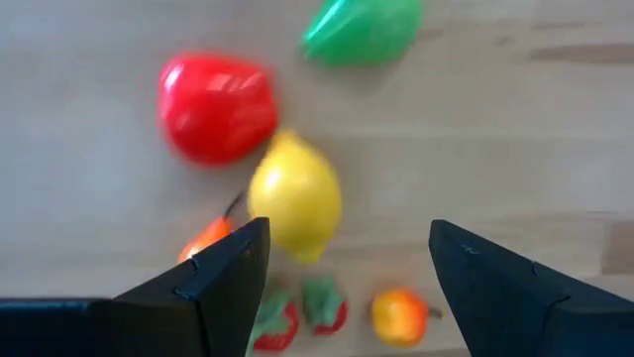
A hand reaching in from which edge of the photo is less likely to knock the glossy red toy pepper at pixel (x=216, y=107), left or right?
right
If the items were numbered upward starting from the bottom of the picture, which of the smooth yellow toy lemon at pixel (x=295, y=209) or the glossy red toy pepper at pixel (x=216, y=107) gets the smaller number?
the smooth yellow toy lemon
